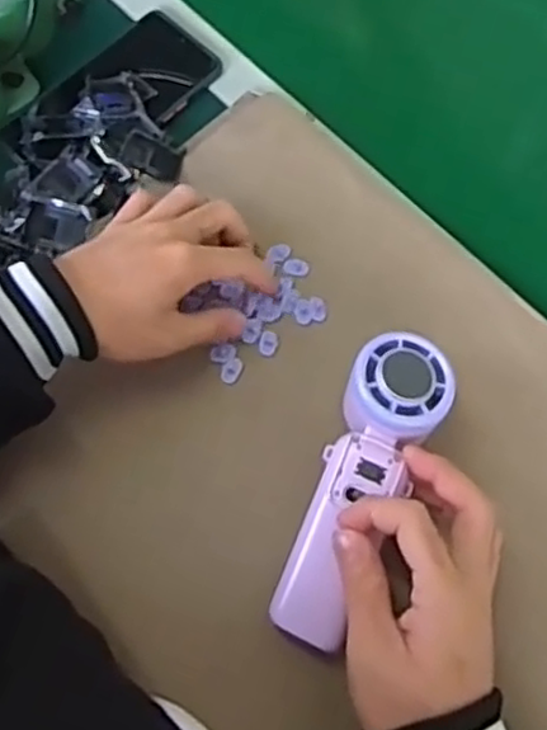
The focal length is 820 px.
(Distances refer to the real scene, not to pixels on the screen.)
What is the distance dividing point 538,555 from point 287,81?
69.1cm

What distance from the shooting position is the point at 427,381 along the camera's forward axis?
0.473 metres

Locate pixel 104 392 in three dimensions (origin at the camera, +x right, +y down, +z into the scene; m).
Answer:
(-0.103, 0.014, 0.510)

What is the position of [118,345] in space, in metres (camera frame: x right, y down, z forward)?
(-0.087, -0.013, 0.461)

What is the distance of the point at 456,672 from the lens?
1.357 feet

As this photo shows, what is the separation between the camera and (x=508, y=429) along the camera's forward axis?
1.725ft

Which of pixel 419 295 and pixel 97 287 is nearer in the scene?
pixel 97 287

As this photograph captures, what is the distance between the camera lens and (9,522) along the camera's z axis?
49.2cm

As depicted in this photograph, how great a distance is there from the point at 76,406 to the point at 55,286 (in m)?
0.090

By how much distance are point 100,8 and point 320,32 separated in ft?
1.479

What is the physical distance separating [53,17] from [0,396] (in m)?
0.304

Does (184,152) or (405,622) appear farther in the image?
(184,152)

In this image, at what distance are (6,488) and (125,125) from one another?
246 millimetres

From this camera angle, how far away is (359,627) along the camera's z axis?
0.434 m

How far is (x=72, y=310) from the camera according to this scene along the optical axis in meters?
0.446

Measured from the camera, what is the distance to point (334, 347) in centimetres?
53.1

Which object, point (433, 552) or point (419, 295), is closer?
point (433, 552)

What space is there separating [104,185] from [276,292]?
0.137m

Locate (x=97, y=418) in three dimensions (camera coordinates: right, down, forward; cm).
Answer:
(-10.7, 2.9, 50.9)

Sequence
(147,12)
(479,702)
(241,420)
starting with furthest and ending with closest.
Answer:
1. (147,12)
2. (241,420)
3. (479,702)

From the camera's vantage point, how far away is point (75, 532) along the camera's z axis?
50.5 cm

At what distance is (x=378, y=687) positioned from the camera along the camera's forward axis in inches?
16.62

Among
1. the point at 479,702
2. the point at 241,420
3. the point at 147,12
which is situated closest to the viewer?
the point at 479,702
